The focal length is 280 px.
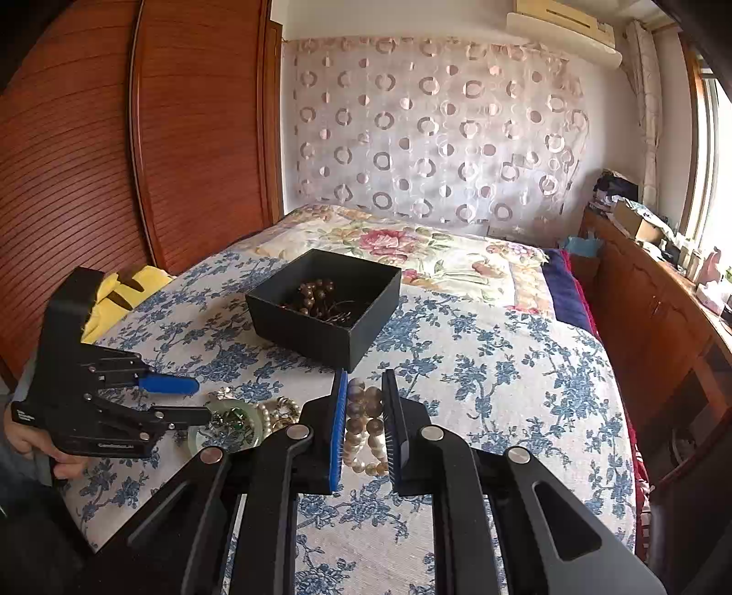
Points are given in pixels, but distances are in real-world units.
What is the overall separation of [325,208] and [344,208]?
107 mm

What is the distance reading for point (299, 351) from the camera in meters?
0.279

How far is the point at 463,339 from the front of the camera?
0.304 meters

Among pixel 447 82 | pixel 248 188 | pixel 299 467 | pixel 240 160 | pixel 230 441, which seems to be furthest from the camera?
pixel 447 82

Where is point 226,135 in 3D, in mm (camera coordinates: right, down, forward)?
(-595, -744, 935)

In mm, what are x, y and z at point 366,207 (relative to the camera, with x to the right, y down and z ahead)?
(12, -809, 2150)

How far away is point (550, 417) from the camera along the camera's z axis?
21.3cm

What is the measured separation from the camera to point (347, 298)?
35.4 cm

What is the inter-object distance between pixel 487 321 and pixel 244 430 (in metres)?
0.298

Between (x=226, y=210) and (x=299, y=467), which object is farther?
(x=226, y=210)

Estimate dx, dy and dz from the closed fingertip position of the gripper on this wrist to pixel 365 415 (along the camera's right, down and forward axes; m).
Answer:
(-0.001, 0.009, -0.016)

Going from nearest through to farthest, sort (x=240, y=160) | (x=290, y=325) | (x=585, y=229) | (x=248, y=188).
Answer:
1. (x=290, y=325)
2. (x=240, y=160)
3. (x=248, y=188)
4. (x=585, y=229)

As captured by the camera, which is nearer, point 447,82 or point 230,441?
point 230,441

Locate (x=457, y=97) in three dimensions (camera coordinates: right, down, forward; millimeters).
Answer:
(639, -1452, 1457)

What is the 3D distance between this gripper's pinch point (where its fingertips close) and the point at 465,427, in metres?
0.136

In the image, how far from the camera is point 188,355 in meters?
0.272

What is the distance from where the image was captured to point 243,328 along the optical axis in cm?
31.4

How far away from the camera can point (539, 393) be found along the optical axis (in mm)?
237

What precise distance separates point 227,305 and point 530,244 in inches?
83.58

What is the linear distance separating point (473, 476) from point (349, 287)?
11.95 inches

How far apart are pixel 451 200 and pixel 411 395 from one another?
6.495 feet

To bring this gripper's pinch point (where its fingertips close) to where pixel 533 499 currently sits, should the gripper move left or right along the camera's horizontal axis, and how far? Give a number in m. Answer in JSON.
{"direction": "right", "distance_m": 0.040}

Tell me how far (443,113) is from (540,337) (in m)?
1.904

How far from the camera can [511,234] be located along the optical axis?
6.097 feet

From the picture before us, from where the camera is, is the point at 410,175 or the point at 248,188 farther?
the point at 410,175

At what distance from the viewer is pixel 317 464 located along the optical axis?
0.069 metres

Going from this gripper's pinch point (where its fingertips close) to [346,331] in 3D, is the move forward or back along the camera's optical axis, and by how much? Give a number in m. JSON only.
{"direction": "forward", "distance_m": 0.103}
